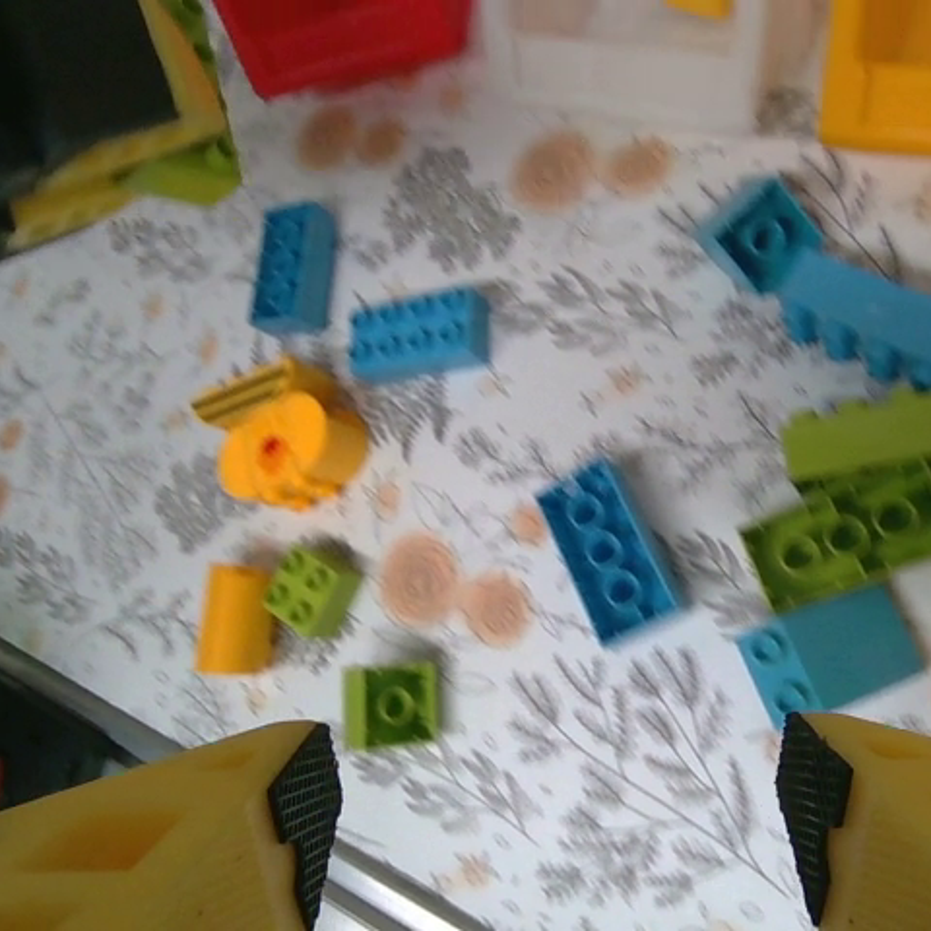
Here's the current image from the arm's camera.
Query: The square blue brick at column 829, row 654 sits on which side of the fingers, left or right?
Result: Right!
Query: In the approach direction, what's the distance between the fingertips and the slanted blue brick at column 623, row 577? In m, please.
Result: The slanted blue brick at column 623, row 577: 0.163 m.
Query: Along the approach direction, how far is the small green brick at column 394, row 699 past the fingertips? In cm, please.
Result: It's 16.5 cm.
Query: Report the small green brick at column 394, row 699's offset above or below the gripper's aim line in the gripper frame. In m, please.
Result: The up/down offset of the small green brick at column 394, row 699 from the tool axis, in the gripper frame, is 0.141 m down.
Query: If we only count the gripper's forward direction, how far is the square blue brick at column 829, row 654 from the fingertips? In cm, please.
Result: 11.4 cm.
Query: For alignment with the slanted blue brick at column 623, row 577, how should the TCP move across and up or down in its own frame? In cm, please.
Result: The gripper should go 2.7 cm right and 8.2 cm down.
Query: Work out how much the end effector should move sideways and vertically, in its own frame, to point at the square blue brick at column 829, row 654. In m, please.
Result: To line the gripper up with the square blue brick at column 829, row 654 in its own frame, it should move 0.085 m right and 0.078 m down.
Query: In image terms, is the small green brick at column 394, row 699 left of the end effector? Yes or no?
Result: Yes
